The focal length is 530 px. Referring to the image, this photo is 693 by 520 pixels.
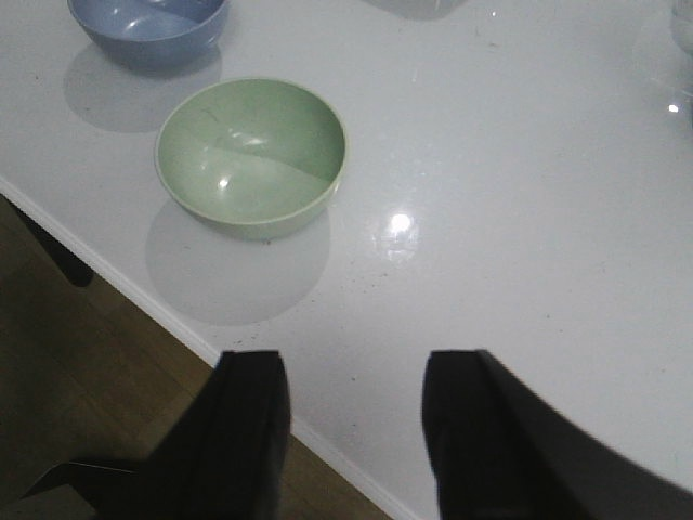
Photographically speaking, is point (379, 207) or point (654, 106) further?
point (654, 106)

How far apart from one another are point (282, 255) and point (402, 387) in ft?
0.425

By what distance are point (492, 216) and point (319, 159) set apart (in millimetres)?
144

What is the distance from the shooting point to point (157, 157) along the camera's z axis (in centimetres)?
36.2

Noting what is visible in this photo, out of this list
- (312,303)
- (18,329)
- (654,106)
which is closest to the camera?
(312,303)

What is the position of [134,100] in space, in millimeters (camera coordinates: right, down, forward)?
(-182, -128, 468)

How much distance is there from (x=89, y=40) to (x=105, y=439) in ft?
2.639

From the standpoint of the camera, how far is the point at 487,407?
9.3 centimetres

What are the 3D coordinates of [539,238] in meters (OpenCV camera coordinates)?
(0.153, -0.007, 0.417)

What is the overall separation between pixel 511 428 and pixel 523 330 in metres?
0.311

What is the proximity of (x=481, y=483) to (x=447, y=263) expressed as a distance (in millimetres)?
331

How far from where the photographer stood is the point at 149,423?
1052 millimetres

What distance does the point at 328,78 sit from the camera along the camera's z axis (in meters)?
0.493

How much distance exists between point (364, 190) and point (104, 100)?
0.241 meters

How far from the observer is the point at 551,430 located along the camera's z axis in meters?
0.082

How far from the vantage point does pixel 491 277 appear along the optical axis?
1.309ft

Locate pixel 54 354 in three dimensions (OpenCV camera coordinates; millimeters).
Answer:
(-594, 221, 1110)

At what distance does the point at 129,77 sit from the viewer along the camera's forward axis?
1.581 ft

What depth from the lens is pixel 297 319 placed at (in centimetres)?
37.6

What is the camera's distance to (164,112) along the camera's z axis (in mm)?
463

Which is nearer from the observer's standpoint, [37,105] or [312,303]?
[312,303]

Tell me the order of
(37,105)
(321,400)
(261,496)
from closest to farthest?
1. (261,496)
2. (321,400)
3. (37,105)

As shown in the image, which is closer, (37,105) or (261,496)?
(261,496)
